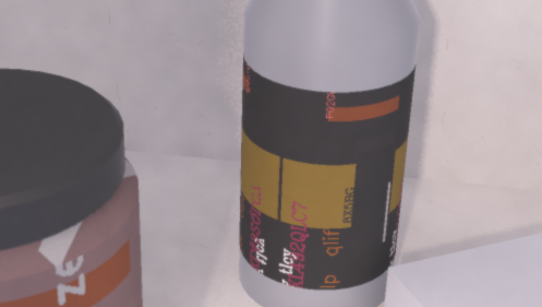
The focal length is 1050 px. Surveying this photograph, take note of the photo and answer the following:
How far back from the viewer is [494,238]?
1.489 feet

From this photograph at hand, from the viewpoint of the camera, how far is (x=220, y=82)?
48.7cm

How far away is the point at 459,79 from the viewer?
470 mm

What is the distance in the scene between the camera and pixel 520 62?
46.3 cm

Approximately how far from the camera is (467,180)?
49.4 centimetres

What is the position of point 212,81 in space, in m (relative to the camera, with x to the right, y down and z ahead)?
(-0.027, -0.034, 0.487)

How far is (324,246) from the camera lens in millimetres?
382

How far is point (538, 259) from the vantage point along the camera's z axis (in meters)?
0.39

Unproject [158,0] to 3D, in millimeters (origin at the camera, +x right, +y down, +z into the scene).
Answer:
(-51, -69, 471)

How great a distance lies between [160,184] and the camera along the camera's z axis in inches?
19.07

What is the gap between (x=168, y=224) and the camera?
45.5 cm
